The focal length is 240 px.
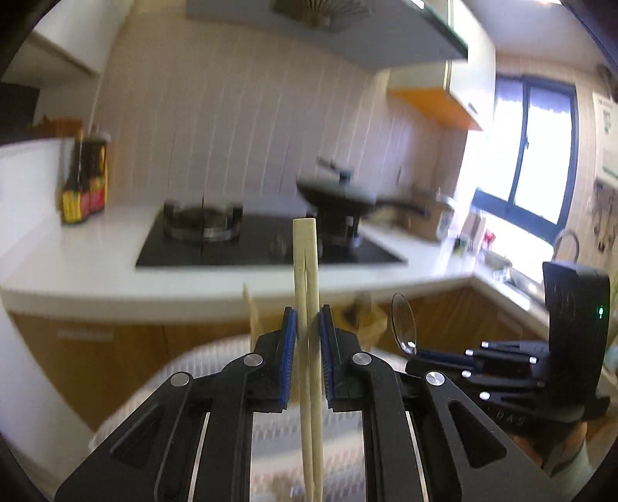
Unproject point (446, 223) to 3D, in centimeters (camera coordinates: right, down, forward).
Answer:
(68.6, -16.3, 103.9)

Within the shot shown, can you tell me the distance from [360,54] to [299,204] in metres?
0.744

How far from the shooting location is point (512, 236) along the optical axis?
1.087m

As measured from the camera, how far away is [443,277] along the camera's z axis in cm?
67.1

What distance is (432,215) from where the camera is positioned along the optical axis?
3.397 ft

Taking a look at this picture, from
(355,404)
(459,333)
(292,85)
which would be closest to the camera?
(355,404)

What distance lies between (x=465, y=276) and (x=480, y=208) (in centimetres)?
82.5

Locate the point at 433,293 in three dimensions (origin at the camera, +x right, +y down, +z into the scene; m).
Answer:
(0.409, 0.123, 0.700)

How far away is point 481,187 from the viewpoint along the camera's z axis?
1.256 m

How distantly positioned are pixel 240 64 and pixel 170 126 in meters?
0.343

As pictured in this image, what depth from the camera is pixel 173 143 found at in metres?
0.675

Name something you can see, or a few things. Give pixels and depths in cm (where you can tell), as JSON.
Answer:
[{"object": "covered black wok", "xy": [340, 193], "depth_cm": 63.6}, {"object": "white counter", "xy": [97, 267]}, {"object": "spoon", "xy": [404, 323]}, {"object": "black gas hob", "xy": [216, 247], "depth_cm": 50.7}]

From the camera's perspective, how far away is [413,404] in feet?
0.202

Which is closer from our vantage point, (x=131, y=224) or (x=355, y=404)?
(x=355, y=404)

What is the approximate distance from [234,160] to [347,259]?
56.2 cm

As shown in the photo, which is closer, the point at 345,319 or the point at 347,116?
the point at 345,319

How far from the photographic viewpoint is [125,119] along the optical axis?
0.542 metres

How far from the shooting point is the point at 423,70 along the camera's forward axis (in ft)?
2.326
